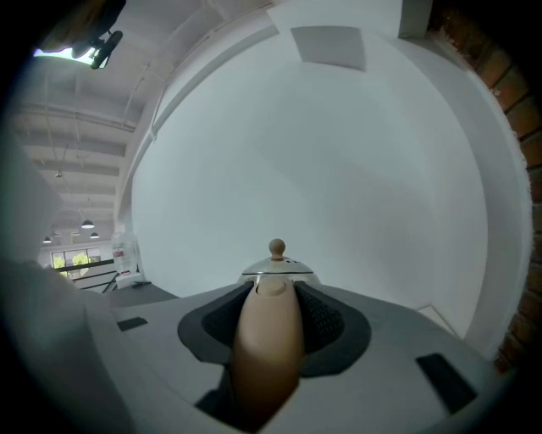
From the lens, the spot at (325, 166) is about 27.5 centimeters away.
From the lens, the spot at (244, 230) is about 37.4 centimeters away.
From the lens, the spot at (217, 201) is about 42.5 centimeters away.
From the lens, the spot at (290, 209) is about 31.5 centimeters away.
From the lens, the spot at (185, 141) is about 54.9 centimeters away.
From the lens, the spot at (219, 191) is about 42.0 centimeters away.
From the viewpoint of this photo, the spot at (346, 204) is 25.8 centimeters away.
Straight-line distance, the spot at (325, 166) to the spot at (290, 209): 13.6 centimeters.
